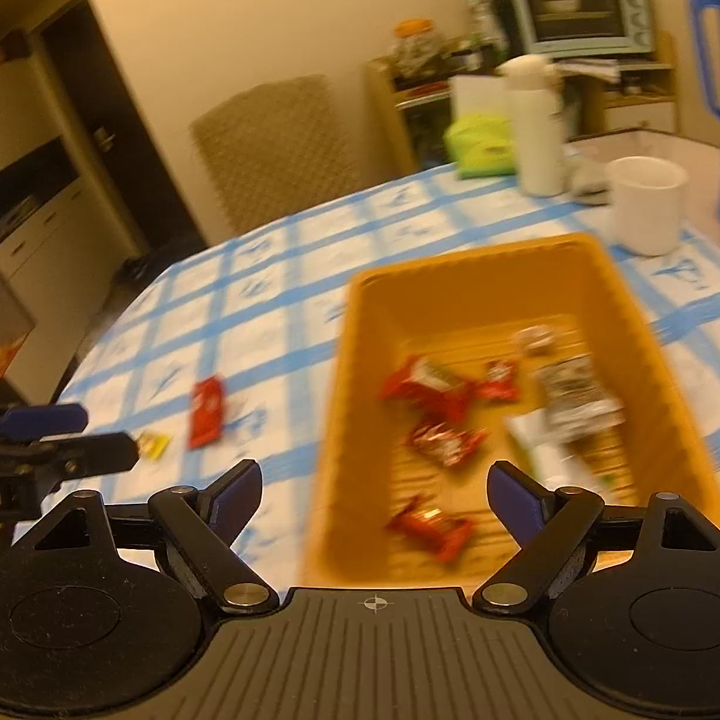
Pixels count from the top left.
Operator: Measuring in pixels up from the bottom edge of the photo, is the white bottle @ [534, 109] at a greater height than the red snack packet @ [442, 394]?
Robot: Yes
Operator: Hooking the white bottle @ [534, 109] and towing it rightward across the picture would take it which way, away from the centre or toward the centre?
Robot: Away from the centre
